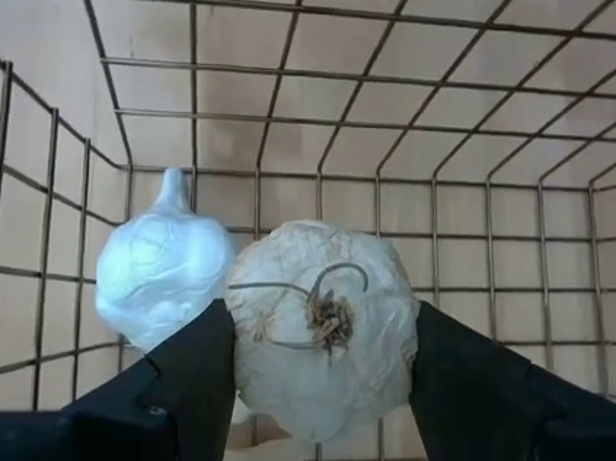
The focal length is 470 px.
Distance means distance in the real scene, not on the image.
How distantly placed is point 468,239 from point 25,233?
203mm

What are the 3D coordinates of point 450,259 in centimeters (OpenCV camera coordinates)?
(6.8, 1.4, 23.4)

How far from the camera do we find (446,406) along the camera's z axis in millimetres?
72

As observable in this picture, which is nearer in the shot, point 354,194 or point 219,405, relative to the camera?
point 219,405

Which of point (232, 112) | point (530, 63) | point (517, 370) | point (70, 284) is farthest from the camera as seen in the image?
point (530, 63)

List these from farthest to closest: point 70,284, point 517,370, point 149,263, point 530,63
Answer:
point 530,63, point 70,284, point 149,263, point 517,370

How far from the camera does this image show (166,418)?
0.06 metres

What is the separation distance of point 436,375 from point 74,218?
17.1cm

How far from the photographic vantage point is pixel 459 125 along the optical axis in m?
0.24

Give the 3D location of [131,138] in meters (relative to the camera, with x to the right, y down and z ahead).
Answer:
(-0.079, -0.041, 0.205)

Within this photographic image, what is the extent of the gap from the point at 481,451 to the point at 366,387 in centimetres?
2.7

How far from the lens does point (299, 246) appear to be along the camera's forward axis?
0.315 ft

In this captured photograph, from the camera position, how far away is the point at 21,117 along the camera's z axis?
19.4 centimetres

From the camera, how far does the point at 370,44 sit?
23.9cm

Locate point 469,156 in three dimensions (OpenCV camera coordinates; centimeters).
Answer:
(8.0, -3.7, 24.4)

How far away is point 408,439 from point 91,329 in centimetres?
15.1

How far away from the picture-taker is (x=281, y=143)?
0.22 metres

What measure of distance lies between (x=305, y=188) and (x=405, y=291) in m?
0.13

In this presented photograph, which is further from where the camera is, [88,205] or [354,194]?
[354,194]

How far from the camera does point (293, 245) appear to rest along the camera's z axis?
0.10 meters

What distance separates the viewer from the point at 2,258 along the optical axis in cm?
18.5

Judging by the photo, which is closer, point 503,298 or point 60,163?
point 60,163

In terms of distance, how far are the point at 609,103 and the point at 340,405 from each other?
257 millimetres
